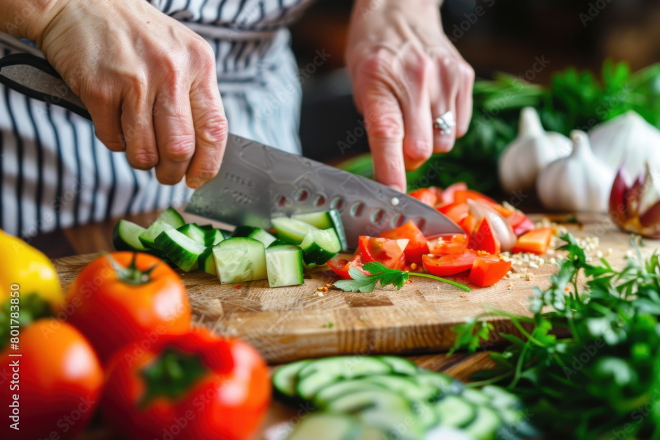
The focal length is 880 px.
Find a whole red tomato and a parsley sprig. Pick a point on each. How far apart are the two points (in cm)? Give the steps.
Whole red tomato: pixel (127, 302), depth: about 42.6 cm
Parsley sprig: pixel (383, 278), depth: about 53.2 cm
Gap across the image: about 13.1 cm
Depth gap = 53.2 - 42.6 = 10.6 cm
Straight-line distance = sqrt(gap across the image^2 + depth gap^2) = sqrt(13.1^2 + 10.6^2) = 16.9 cm
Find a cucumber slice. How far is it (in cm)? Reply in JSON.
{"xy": [336, 373], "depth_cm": 42.4}
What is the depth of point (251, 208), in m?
0.625
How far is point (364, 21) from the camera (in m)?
0.721
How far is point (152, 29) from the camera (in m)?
0.523
